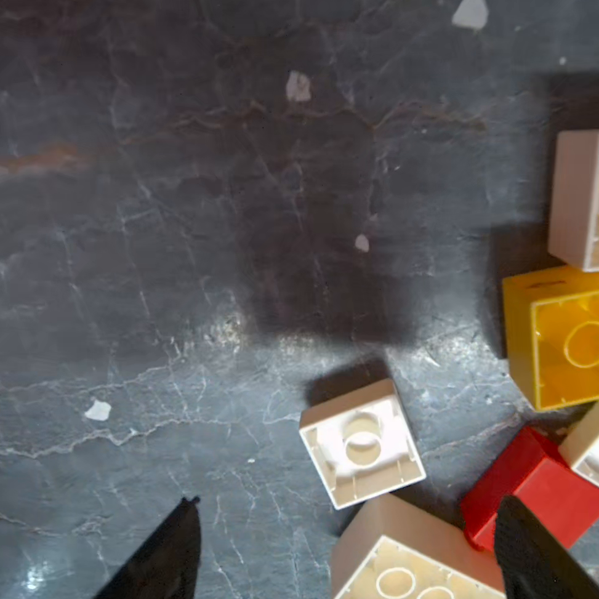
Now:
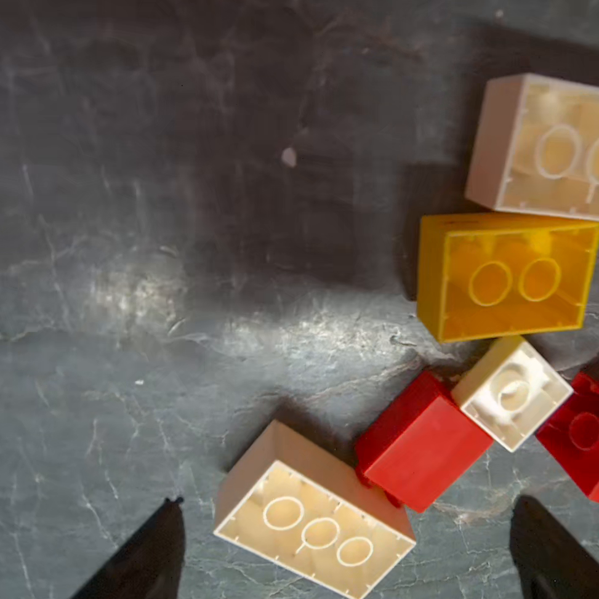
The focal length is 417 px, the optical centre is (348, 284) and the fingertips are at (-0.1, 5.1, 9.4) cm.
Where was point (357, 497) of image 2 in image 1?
[469, 565]
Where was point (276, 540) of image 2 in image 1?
out of view
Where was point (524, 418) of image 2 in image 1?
out of view
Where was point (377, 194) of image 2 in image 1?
[453, 262]
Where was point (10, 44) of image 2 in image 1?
[120, 196]
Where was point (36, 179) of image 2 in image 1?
[151, 301]
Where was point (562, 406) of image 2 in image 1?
out of view
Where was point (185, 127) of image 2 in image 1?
[266, 235]
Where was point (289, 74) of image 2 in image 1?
[353, 169]
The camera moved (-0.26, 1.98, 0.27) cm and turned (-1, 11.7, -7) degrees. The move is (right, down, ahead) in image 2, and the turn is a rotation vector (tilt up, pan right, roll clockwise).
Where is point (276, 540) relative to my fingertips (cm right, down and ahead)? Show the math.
Same point in image 1: out of view, so can't triangulate
Depth by eye ≈ 13.8 cm
Right of the camera ≈ -2.4 cm
Down from the camera ≈ 7.9 cm
Offset = (right, down, depth) - fingertips = (-2.4, 7.9, 13.8) - (-0.1, 5.1, 9.4) = (-2.3, 2.8, 4.4) cm
Would closing now pinch that exact spot? no
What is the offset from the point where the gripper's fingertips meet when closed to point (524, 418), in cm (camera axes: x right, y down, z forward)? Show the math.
Same point in image 1: out of view, so can't triangulate
Depth by eye ≈ 15.1 cm
Right of the camera ≈ 6.4 cm
Down from the camera ≈ 4.6 cm
Offset = (right, down, depth) - fingertips = (6.4, 4.6, 15.1) - (-0.1, 5.1, 9.4) = (6.5, -0.5, 5.7) cm
Would closing now pinch that exact spot? no
